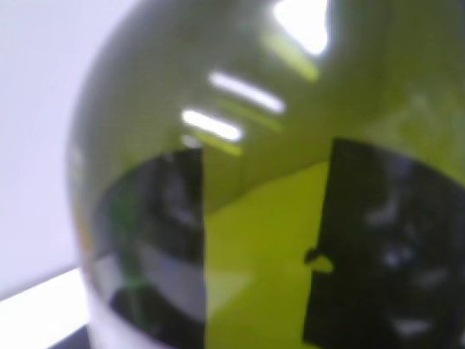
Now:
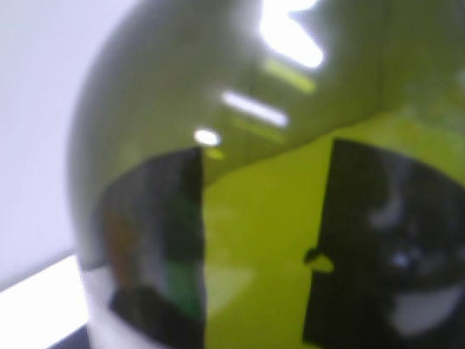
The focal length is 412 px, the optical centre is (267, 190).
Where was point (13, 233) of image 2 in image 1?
[64, 240]
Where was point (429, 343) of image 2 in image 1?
on the gripper
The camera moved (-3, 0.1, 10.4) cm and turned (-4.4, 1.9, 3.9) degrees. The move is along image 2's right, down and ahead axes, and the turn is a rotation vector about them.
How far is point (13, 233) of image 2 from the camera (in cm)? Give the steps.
In image 1: (64, 240)
Lens distortion: small
Corrected for the turn = (64, 240) rotated by (4.4, -1.9, -3.9) degrees = (51, 223)
Parallax in x = 51 - 13 = 38 px
Pixels from centre = 51 - 267 = -216 px
Depth = (focal length × move right - pixels from centre × move ahead) / parallax = (412 × (-3) - (-216) × 10.4) / 38 = (-1236 - (-2246.4)) / 38 = 1010.4 / 38 = 26.6 cm
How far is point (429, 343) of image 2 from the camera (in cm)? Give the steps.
In image 1: it moves with the camera, so can't triangulate
Depth by eye ≈ 8.4 cm
